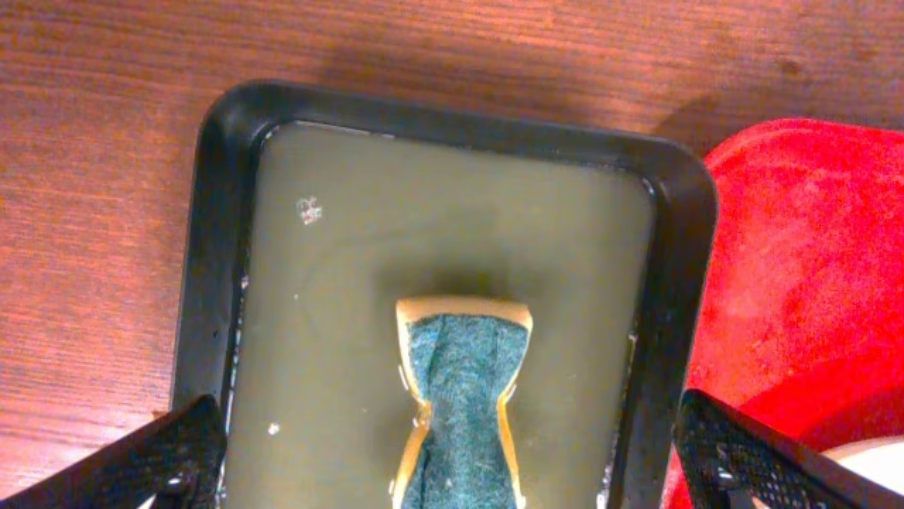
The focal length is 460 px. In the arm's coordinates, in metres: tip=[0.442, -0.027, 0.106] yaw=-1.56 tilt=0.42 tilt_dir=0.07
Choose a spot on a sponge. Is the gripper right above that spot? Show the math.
Sponge: pixel (462, 332)
Spot straight below the gripper: (455, 336)
Gap right in the picture ≈ 0.002 m
Gap up in the picture ≈ 0.001 m
Picture right, in the arm's axes = (cos(yaw), sin(yaw)) = (cos(-1.56), sin(-1.56)) = (0.011, -1.000)
Picture up, in the arm's axes = (-sin(yaw), cos(yaw)) = (1.000, 0.011)
Move = gap right * picture right + gap up * picture up = 0.002 * (0.011, -1.000) + 0.001 * (1.000, 0.011) = (0.001, -0.002) m
Target = tip + move = (0.442, -0.027) + (0.001, -0.002) = (0.443, -0.029) m
Length of the move = sqrt(0.001^2 + (-0.002)^2) = 0.002 m
Lined up (within 0.02 m)? 0.002 < 0.02, so yes
